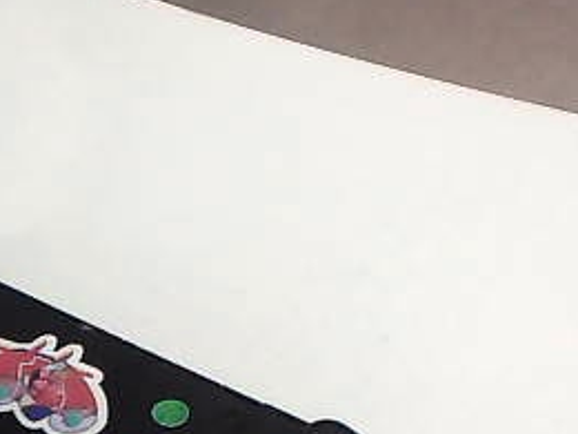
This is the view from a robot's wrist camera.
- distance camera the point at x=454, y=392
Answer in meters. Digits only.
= 0.312
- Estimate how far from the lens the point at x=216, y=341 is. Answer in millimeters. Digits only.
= 327
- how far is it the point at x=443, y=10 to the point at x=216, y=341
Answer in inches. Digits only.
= 70.4
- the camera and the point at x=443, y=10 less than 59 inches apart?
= Nope.
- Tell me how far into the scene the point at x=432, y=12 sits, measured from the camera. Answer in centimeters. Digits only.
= 202.1
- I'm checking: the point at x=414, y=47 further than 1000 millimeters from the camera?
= Yep.
